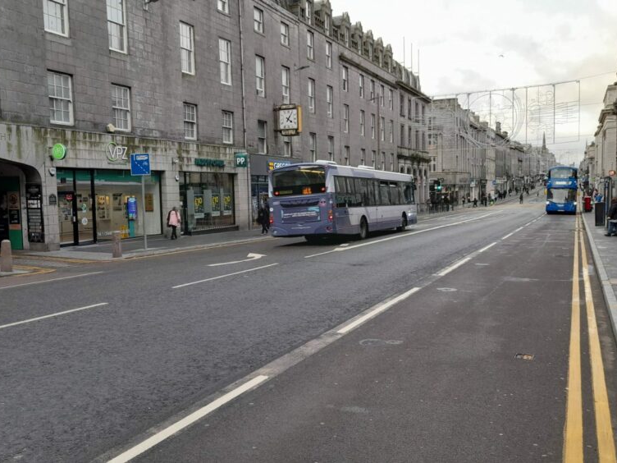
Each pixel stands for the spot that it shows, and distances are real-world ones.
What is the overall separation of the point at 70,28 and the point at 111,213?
7.54 meters

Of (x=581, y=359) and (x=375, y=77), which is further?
(x=375, y=77)

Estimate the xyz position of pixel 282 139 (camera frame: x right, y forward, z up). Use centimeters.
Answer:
(-170, 3646, 597)

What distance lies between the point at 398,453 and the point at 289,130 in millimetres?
31811

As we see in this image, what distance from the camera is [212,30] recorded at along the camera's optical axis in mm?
29463

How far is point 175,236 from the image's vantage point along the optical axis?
25572mm

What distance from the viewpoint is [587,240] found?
22283 mm

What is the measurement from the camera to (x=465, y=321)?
26.9ft

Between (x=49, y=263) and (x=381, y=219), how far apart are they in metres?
14.4

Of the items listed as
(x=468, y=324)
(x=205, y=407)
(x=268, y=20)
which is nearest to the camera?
(x=205, y=407)

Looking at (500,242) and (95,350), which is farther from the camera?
(500,242)

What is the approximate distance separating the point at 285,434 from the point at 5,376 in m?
3.24

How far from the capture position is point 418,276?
41.4 ft

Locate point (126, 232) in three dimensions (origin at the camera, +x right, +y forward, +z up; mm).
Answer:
(-8208, 24937, -54)

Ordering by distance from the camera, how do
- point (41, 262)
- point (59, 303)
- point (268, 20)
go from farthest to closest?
1. point (268, 20)
2. point (41, 262)
3. point (59, 303)

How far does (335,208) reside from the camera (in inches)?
830

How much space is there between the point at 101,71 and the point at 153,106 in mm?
3208

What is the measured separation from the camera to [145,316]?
8.50m

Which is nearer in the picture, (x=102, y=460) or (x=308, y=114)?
(x=102, y=460)

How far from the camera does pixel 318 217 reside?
823 inches

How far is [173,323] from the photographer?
805 centimetres

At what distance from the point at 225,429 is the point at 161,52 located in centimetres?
2448

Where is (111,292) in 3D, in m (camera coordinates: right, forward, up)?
(-3.86, 10.80, -1.20)
